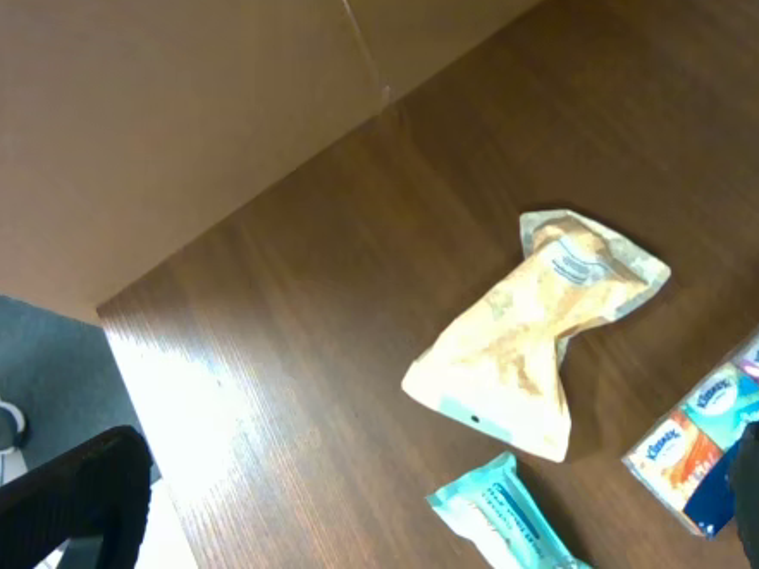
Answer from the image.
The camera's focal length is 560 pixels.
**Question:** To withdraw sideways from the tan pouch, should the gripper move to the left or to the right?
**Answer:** left

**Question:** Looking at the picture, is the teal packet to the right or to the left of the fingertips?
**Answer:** right

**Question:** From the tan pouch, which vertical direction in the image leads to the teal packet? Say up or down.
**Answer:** down

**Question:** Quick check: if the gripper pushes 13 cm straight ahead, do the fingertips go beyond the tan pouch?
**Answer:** no

